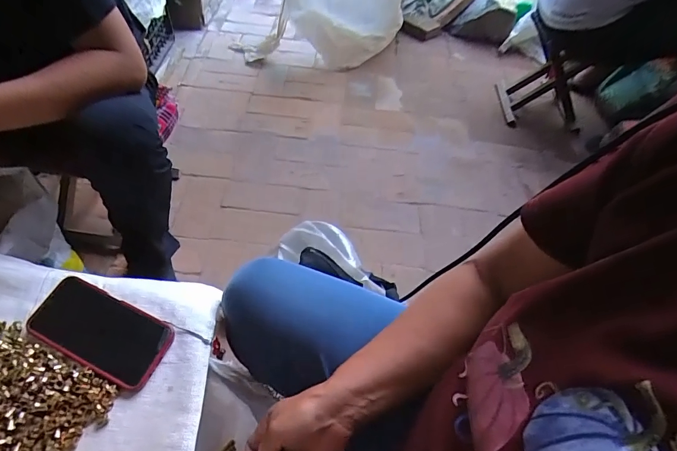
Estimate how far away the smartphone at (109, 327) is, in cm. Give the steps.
Opposite edges: (43, 300), (157, 366)
Real span across the view ≈ 15.8 cm
Span in the image = sqrt((157 - 43)^2 + (366 - 300)^2) = 132 px
Focal length ≈ 390 px
Depth = focal length * real span / span in the image = 390 * 15.8 / 132 = 46.7 cm
